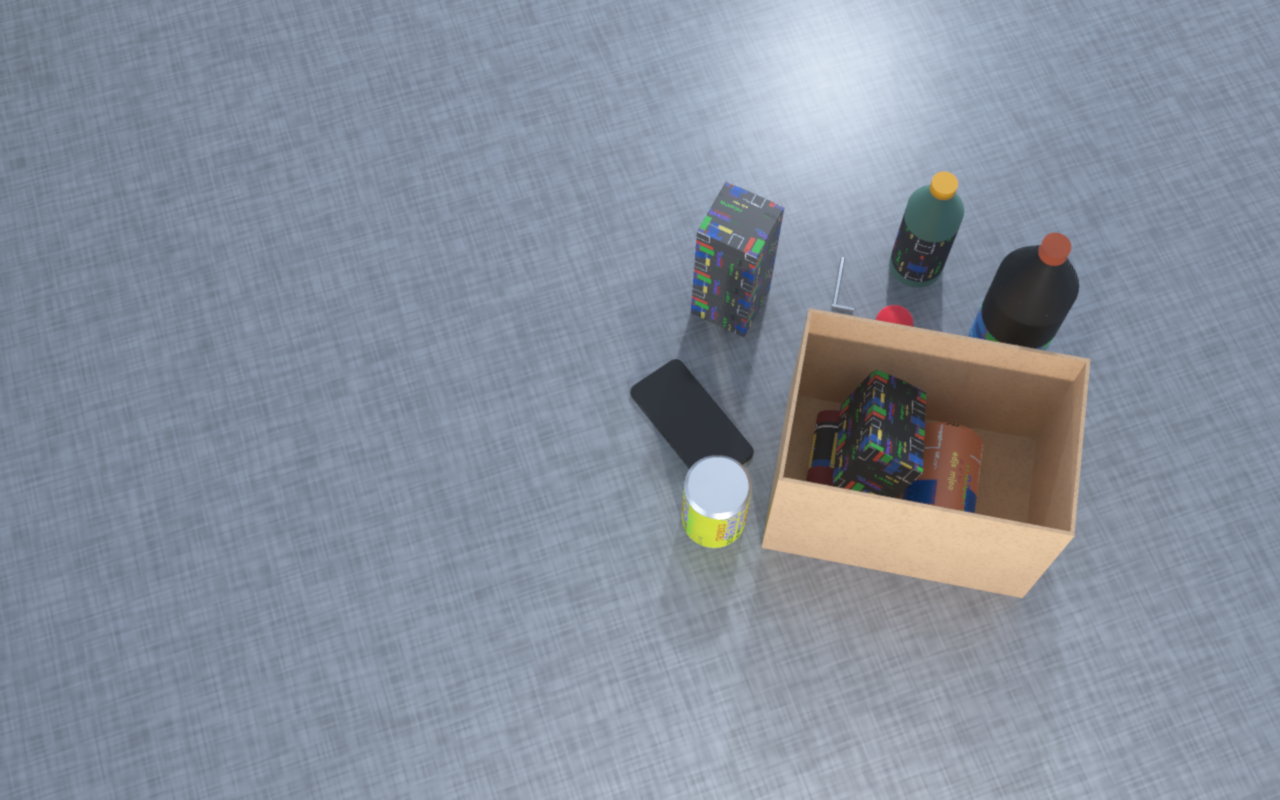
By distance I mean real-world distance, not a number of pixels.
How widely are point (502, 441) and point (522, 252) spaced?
10.05 inches

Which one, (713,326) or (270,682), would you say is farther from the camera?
(713,326)

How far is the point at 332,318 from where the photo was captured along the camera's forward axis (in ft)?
6.102

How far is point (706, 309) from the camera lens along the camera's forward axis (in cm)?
183.5

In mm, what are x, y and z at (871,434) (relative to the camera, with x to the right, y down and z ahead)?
(249, 37, 1637)

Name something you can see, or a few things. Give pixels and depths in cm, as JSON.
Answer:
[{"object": "hex key", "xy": [838, 288], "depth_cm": 187.4}, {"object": "box", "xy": [735, 258], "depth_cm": 169.2}]

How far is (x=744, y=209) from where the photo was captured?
1.693 meters

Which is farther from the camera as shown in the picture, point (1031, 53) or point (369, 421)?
point (1031, 53)

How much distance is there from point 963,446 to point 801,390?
0.207 m

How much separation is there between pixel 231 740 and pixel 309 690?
0.097 metres

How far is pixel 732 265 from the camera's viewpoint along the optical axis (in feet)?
5.608

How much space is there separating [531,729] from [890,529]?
17.59 inches

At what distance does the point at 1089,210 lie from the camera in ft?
6.320

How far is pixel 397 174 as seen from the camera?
194.3 centimetres

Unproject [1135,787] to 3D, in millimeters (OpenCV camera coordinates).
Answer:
(534, 418, 1638)

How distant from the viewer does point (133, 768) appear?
1641mm

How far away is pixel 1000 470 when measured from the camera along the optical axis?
1781 millimetres
